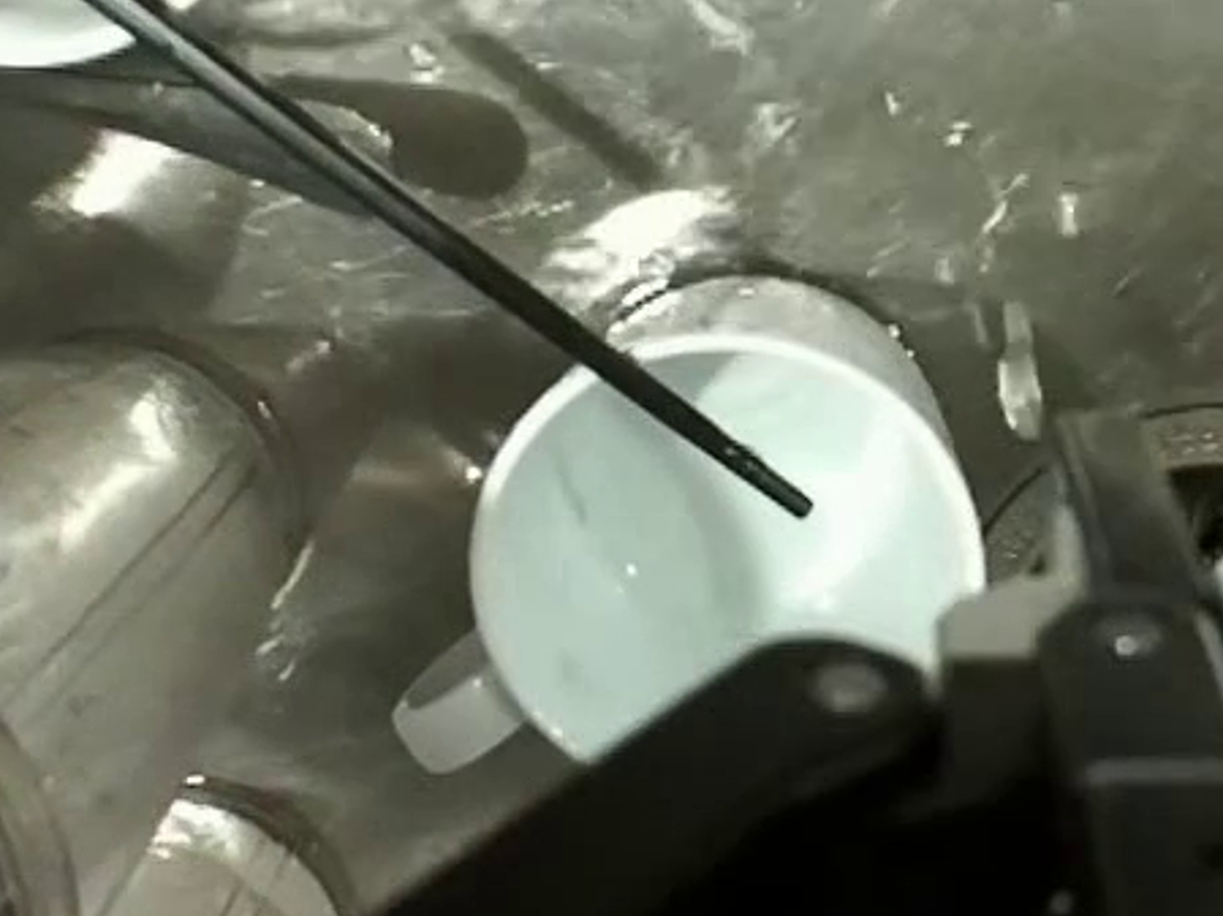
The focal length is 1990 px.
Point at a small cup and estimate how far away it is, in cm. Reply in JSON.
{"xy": [642, 572], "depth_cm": 34.1}
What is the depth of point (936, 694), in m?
0.124
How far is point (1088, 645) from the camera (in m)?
0.124
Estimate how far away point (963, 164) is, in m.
0.387
